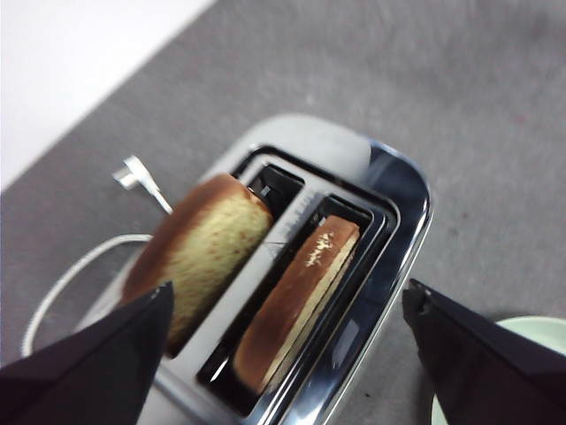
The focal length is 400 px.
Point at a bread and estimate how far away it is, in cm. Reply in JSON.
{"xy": [276, 334], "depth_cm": 19.5}
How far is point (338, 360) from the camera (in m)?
0.22
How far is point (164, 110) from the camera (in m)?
0.60
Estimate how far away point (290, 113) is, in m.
0.56
